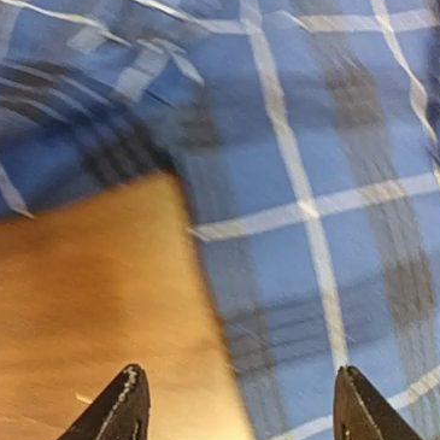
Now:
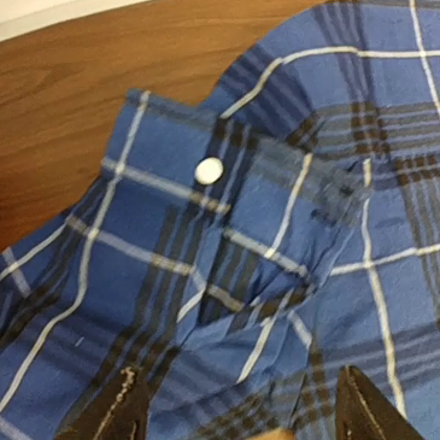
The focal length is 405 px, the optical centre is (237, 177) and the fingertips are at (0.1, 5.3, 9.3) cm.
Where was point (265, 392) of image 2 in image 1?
[153, 121]
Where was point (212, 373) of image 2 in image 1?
[99, 89]
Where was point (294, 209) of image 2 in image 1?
out of view
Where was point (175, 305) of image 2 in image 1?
[79, 43]
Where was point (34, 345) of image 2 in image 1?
out of view
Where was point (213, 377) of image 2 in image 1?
[100, 93]
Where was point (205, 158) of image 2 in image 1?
out of view
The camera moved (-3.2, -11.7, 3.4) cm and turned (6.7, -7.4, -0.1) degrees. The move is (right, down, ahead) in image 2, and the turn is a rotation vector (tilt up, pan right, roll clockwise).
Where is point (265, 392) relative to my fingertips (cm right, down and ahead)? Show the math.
Same point in image 1: (153, 121)
Lens distortion: too large to triangulate
Estimated depth ≈ 18.8 cm
Right of the camera ≈ 1.5 cm
Down from the camera ≈ 11.0 cm
Offset = (right, down, depth) − fingertips = (1.5, 11.0, 18.8) − (0.1, 5.3, 9.3) = (1.4, 5.7, 9.5) cm
Between the fingers? no
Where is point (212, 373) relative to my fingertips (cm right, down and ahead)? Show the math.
Same point in image 1: (99, 89)
Lens distortion: too large to triangulate
Estimated depth ≈ 18.0 cm
Right of the camera ≈ -1.2 cm
Down from the camera ≈ 9.4 cm
Offset = (right, down, depth) − fingertips = (-1.2, 9.4, 18.0) − (0.1, 5.3, 9.3) = (-1.3, 4.1, 8.7) cm
Between the fingers? no
